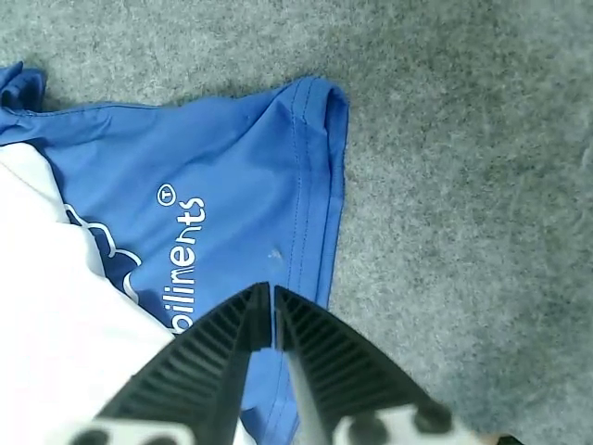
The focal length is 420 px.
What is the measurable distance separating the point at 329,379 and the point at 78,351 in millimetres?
224

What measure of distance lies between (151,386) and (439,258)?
18.4 centimetres

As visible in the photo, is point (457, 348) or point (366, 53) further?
point (457, 348)

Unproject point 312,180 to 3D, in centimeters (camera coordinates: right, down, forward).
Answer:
(0.9, -2.3, 22.1)

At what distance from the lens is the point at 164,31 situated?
0.739 ft

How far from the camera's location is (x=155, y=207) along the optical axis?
0.780 ft

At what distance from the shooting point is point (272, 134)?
21.4 cm

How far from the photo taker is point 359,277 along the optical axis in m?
0.242

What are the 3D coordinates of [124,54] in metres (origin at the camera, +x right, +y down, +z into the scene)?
(-0.094, -0.093, 0.231)

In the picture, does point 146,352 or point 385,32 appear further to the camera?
point 146,352

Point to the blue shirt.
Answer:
(232, 184)

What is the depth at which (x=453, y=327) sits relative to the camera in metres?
0.242

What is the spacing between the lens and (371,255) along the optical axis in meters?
0.239

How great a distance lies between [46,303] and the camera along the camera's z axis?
0.249m

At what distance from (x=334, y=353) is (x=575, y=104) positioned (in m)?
0.196

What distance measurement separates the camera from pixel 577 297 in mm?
232

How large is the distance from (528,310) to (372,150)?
12.6 centimetres
